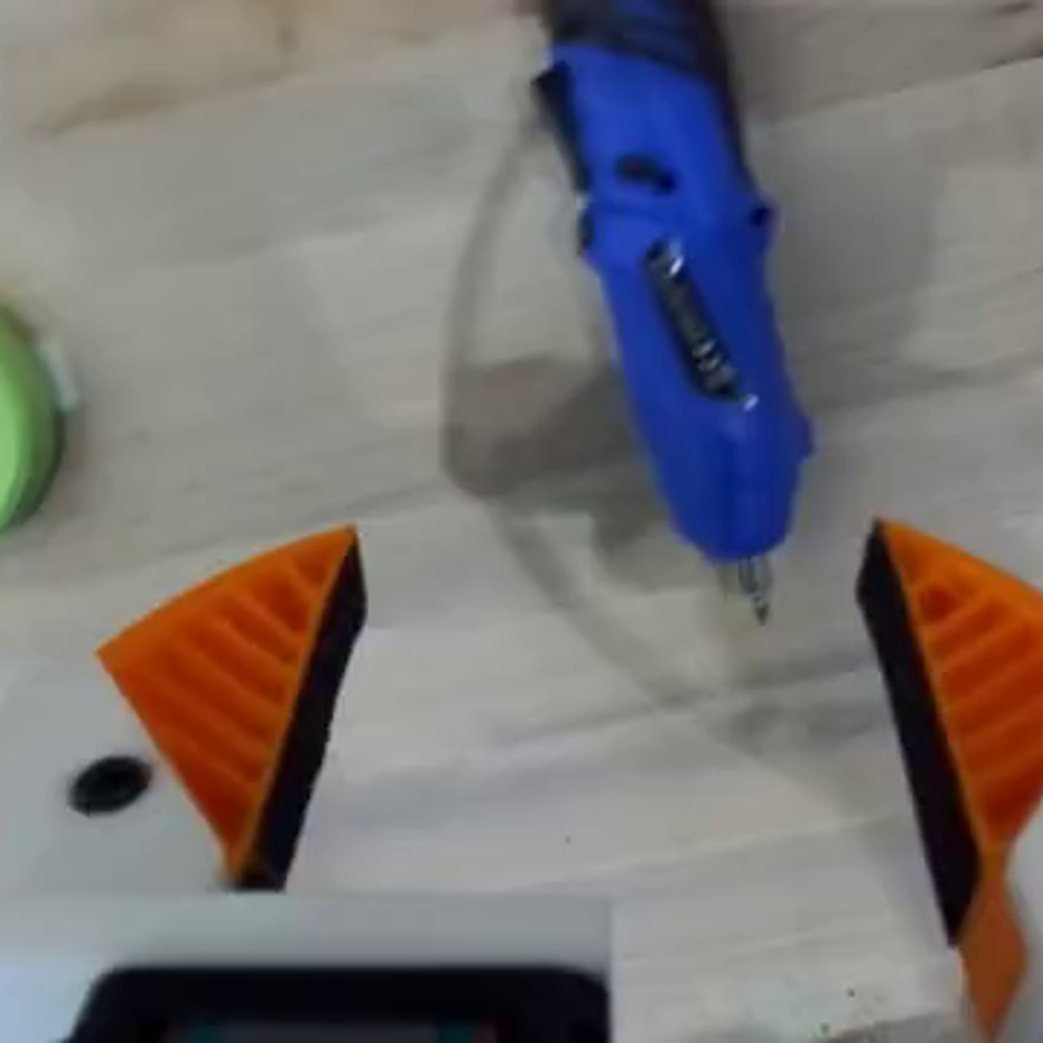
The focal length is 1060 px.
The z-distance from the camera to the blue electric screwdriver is 0.285 meters.
